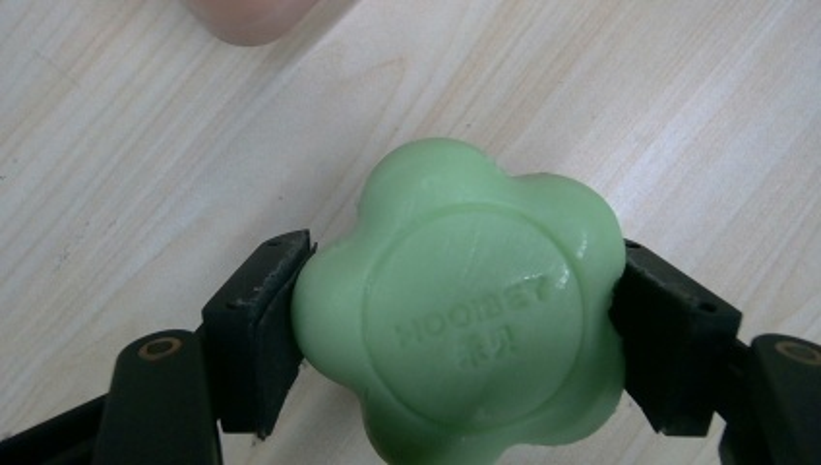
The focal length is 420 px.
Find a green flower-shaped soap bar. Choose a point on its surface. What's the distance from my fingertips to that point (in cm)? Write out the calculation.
Where the fingertips would meet: at (446, 260), depth ≈ 11.4 cm
Green flower-shaped soap bar: at (452, 303), depth ≈ 7.4 cm
Forward = object depth − fingertip depth = 7.4 − 11.4 = -4.0 cm
Right of the fingertips ≈ -0.2 cm
Down from the fingertips ≈ 0.5 cm
Distance = √(forward² + right² + down²) = √((-4.0)² + (-0.2)² + 0.5²) = 4.0 cm
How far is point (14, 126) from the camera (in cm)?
14.4
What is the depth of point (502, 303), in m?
0.073
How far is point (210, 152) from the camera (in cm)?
14.6
